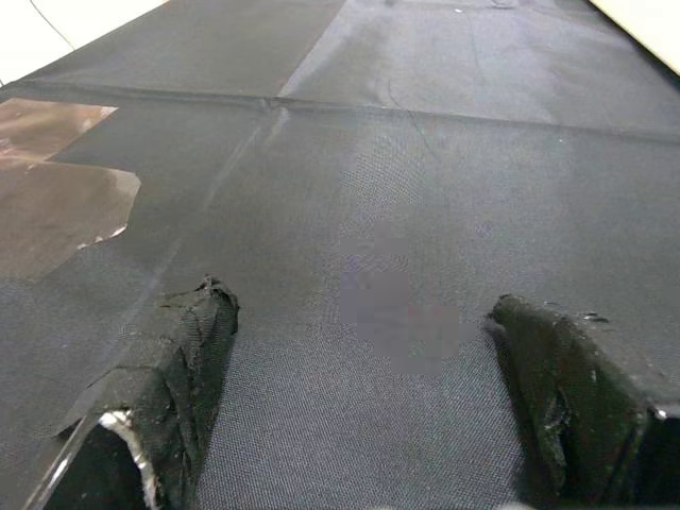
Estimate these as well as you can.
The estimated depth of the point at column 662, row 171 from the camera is 176 millimeters.
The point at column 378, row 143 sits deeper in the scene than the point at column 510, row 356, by 81 millimeters.
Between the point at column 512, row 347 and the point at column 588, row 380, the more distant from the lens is the point at column 512, row 347.
